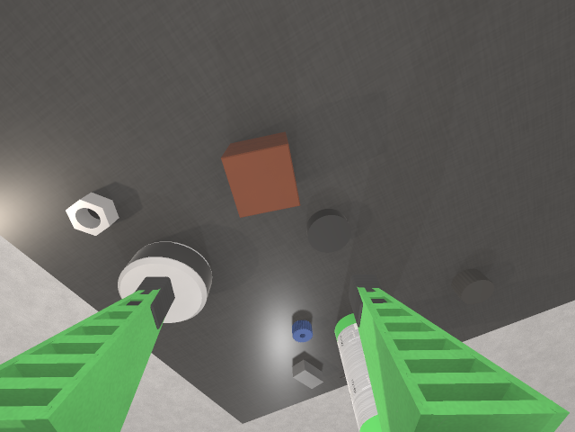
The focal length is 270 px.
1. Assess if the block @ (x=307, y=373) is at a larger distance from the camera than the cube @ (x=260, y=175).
Yes.
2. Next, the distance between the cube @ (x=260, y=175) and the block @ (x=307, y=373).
11.8 inches.
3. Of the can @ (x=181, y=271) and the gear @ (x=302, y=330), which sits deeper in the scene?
The gear.
